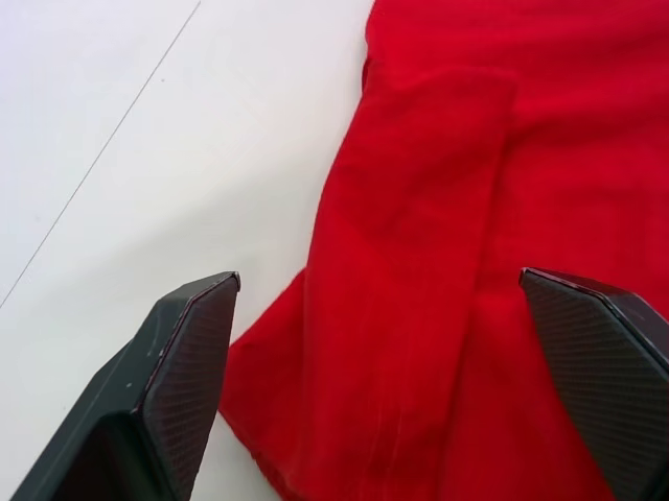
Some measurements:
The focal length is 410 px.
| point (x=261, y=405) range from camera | 4 in |
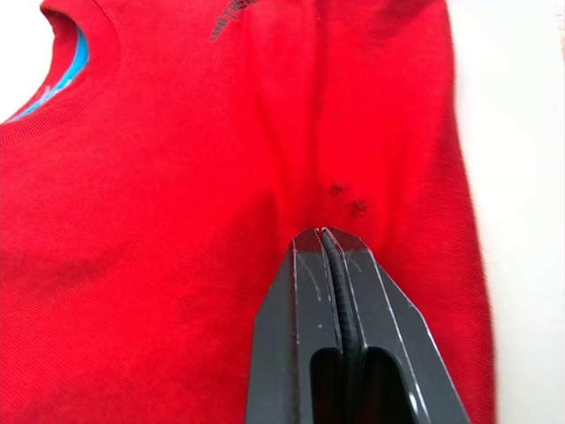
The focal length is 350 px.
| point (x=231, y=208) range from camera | 4 in |
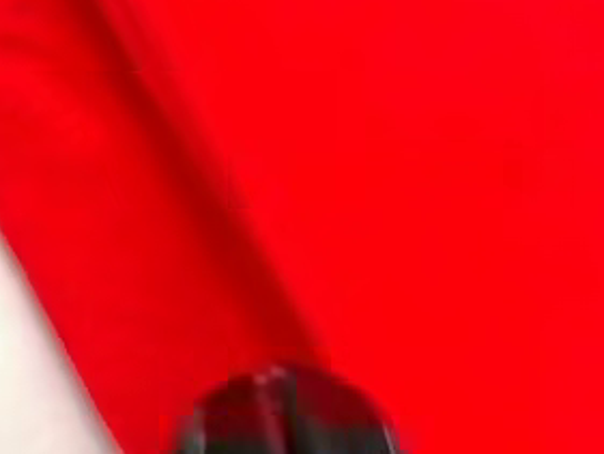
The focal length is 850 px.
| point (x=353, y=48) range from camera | 6 in |
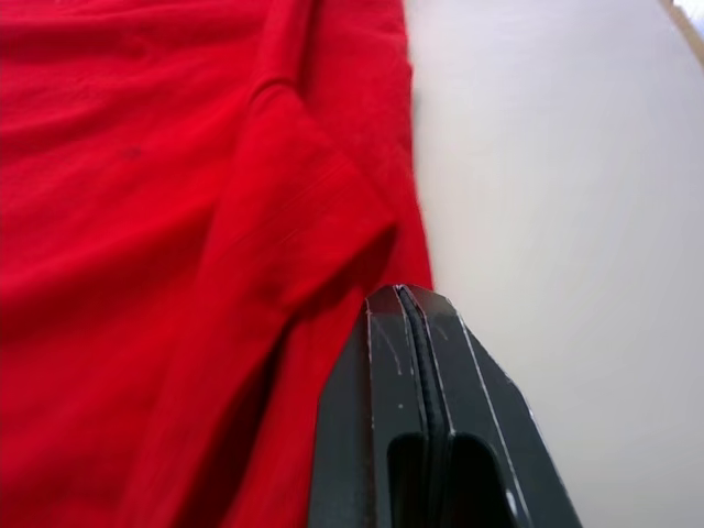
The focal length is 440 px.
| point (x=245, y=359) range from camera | 3 in |
